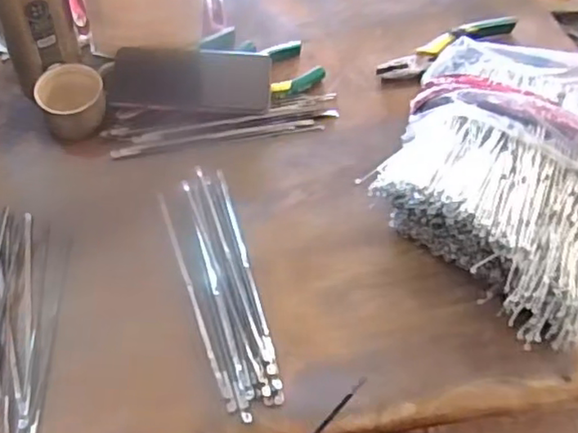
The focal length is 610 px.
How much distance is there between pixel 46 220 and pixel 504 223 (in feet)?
1.175

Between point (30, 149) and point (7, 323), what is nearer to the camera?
point (7, 323)

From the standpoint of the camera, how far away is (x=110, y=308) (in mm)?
470

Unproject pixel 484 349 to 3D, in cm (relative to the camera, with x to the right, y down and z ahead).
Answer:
(13.4, 9.4, 48.9)

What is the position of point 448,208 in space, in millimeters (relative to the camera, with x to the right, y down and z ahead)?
(109, -7, 474)

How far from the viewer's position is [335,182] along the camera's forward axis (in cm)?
54.8

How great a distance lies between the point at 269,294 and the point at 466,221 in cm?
15.1

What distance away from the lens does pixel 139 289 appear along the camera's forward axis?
481 millimetres

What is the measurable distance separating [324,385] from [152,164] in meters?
0.238

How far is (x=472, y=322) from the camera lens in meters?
0.498

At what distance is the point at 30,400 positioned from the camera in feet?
1.376

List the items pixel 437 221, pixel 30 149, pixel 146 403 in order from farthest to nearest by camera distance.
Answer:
pixel 30 149 > pixel 437 221 > pixel 146 403

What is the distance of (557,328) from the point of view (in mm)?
475

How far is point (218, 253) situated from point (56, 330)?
0.142 metres

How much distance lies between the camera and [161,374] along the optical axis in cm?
44.9

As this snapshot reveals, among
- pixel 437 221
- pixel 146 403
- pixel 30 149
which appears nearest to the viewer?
pixel 146 403

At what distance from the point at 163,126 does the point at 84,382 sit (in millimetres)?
247

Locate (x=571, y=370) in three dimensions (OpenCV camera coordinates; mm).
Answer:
(188, 105, 487)

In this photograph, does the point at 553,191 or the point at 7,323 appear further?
the point at 553,191

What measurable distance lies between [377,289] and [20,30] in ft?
1.213

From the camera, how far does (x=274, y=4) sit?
669mm

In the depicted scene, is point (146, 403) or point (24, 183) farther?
point (24, 183)

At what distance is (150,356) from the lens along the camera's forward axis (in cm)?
45.5
